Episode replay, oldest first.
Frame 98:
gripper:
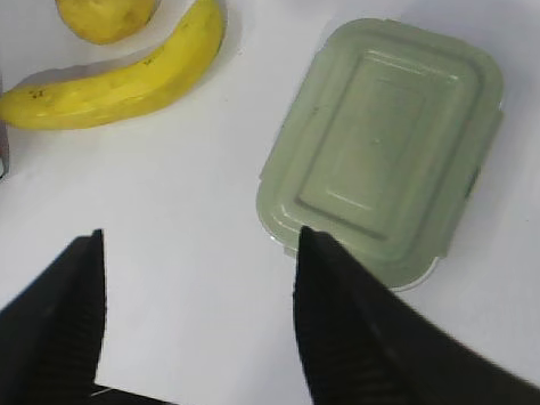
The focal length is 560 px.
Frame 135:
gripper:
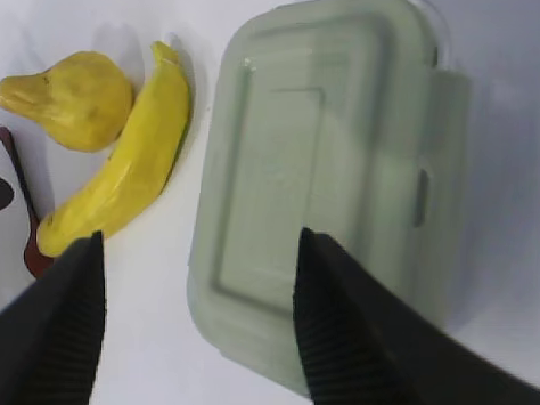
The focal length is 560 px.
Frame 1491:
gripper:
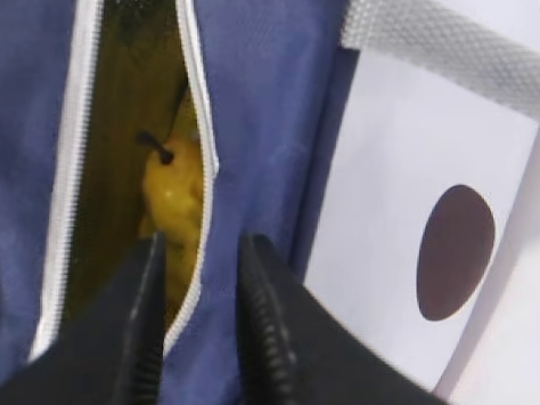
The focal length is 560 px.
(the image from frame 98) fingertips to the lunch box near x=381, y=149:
22 centimeters.
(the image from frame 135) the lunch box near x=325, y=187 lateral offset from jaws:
Right by 5 centimeters.
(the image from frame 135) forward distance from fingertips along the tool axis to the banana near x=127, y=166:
21 centimeters.
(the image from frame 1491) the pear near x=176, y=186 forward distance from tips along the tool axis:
8 centimeters.
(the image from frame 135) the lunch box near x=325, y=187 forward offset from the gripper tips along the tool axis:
7 centimeters.
